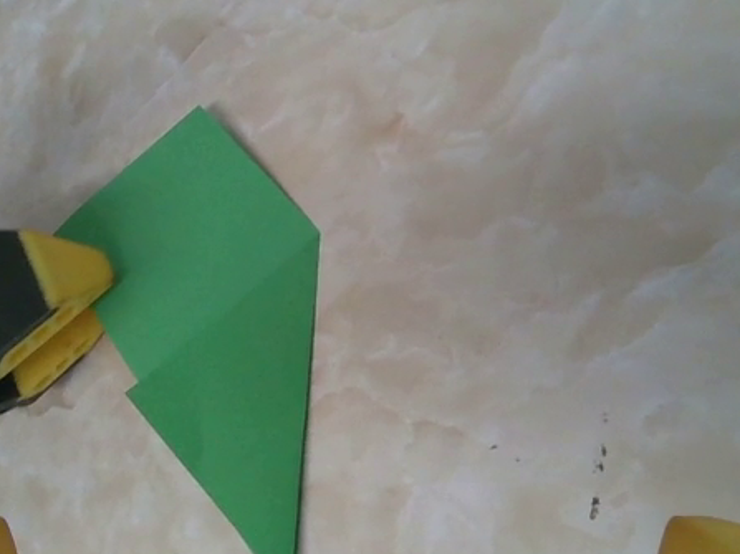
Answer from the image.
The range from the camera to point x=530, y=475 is 7.7 in.
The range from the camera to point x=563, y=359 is 7.9 in.
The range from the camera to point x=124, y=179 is 11.8 in.
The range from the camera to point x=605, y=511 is 7.2 in.
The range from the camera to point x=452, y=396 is 8.4 in.
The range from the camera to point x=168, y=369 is 10.1 in.
